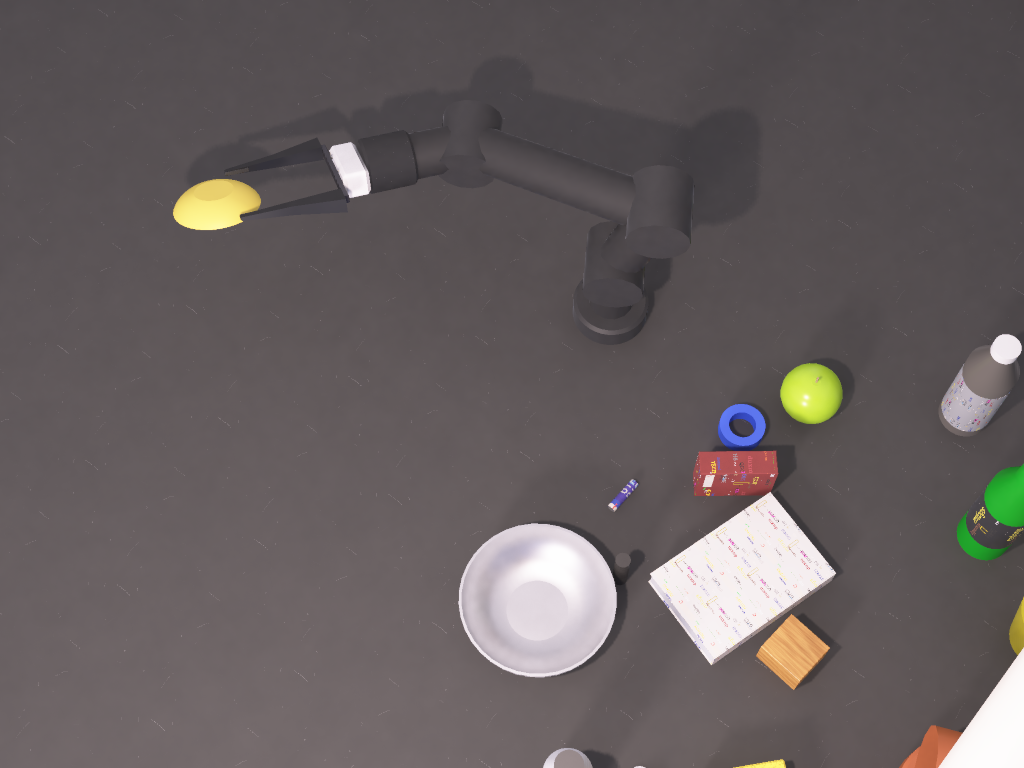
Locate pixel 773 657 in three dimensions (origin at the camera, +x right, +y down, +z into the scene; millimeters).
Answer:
(284, 297, 1623)

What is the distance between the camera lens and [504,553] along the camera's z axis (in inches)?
66.73

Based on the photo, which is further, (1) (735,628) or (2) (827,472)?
(2) (827,472)

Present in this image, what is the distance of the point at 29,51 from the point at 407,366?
27.82 inches

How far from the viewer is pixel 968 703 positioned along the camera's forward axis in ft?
5.385

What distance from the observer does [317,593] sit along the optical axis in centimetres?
170.0

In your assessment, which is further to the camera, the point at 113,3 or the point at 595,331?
the point at 113,3

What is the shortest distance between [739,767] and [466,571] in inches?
14.15

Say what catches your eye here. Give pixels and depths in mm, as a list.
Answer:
- battery (623,495): 1736 mm

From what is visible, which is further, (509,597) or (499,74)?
(499,74)

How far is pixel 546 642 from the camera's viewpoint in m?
1.670

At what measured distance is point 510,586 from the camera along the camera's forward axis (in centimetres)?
169.7

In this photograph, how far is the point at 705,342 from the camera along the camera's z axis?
72.03 inches

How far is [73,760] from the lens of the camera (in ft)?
5.327

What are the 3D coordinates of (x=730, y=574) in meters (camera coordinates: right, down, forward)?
(0.245, 0.213, 1.675)

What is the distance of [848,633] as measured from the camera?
167.6 cm

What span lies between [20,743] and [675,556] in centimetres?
74.8

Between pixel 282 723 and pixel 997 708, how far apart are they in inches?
31.00
